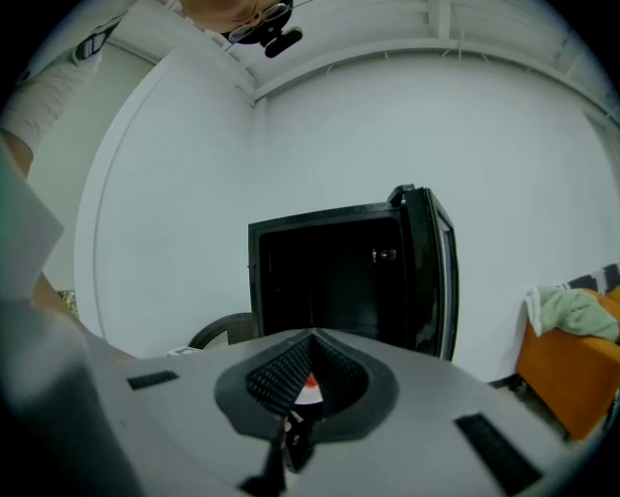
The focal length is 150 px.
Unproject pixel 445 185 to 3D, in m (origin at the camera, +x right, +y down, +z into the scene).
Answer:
(0.782, -0.370, 0.665)

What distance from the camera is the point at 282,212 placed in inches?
42.57

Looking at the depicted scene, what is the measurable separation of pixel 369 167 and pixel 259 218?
86.6cm

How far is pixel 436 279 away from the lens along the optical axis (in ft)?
0.641

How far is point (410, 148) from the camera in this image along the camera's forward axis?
75.4 cm

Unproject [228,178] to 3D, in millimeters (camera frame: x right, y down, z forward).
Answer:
(-632, -542, 1047)

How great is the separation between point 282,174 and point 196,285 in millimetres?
973

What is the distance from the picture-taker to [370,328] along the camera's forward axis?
0.531m

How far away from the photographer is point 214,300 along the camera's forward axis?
85.8cm

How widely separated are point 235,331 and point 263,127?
1.767 m

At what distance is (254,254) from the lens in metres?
0.370

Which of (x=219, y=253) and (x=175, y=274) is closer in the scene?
(x=175, y=274)

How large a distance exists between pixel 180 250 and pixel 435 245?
1055 millimetres

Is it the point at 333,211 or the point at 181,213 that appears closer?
the point at 333,211

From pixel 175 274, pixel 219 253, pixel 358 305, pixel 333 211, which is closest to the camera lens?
pixel 333 211

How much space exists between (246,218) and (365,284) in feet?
3.416

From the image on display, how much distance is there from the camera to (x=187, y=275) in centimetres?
72.8

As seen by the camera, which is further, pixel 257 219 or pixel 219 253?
pixel 257 219

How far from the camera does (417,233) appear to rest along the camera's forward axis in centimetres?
21.8

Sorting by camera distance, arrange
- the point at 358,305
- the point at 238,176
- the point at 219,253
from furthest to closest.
the point at 238,176, the point at 219,253, the point at 358,305

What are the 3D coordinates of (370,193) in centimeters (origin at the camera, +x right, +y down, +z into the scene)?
(36.3, -33.3, 85.3)

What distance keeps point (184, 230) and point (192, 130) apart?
718 millimetres

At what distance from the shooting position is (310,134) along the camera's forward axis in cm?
105.1
